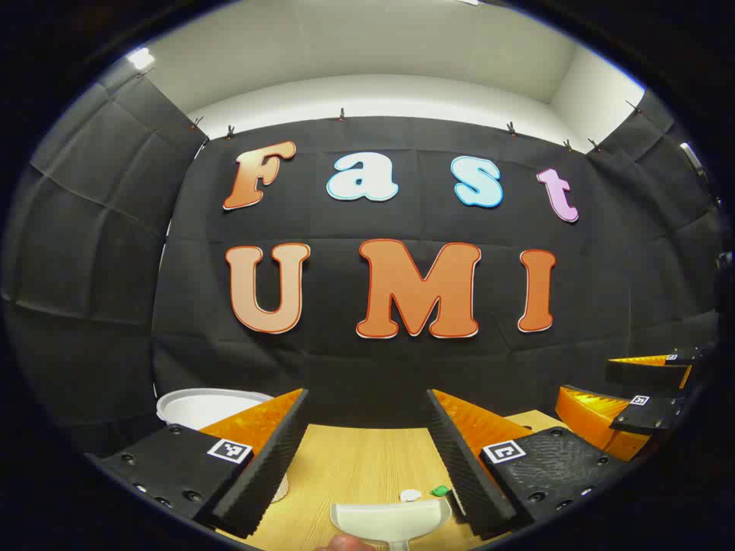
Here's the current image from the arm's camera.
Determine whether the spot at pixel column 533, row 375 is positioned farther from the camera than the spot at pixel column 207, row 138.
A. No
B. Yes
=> A.
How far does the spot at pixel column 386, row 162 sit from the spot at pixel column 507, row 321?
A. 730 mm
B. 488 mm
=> A.
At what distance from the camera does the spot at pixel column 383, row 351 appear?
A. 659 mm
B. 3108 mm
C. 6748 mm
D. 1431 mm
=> A.
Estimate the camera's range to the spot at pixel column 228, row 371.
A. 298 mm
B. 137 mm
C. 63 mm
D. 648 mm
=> D.
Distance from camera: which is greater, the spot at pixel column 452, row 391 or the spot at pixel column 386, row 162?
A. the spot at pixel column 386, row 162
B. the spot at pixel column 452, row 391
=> A.
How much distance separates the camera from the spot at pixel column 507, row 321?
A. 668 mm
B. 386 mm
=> A.
